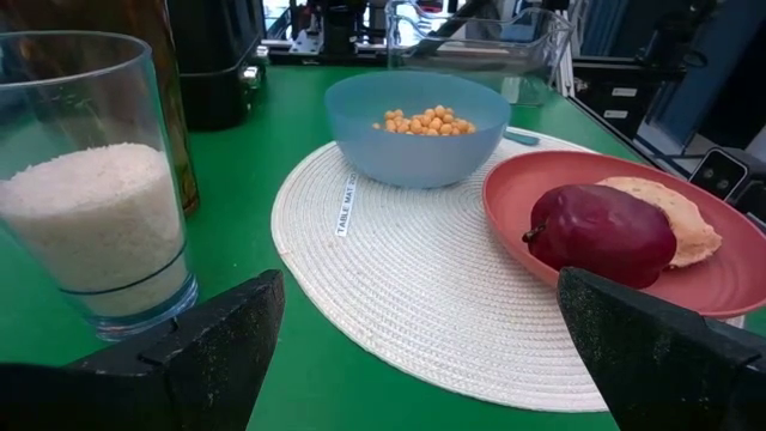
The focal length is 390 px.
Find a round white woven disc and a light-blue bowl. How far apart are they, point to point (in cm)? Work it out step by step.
Round white woven disc: at (419, 286), depth: about 26.4 cm
Light-blue bowl: at (408, 161), depth: about 31.1 cm
Difference across the image: about 9.3 cm
Depth difference = 31.1 - 26.4 = 4.7 cm
Total distance = sqrt(difference across the image^2 + depth difference^2) = sqrt(9.3^2 + 4.7^2) = 10.4 cm
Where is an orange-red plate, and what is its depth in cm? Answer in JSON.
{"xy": [716, 287], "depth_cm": 25.5}
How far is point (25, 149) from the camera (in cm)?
14.2
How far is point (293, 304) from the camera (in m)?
0.249
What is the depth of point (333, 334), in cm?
23.2
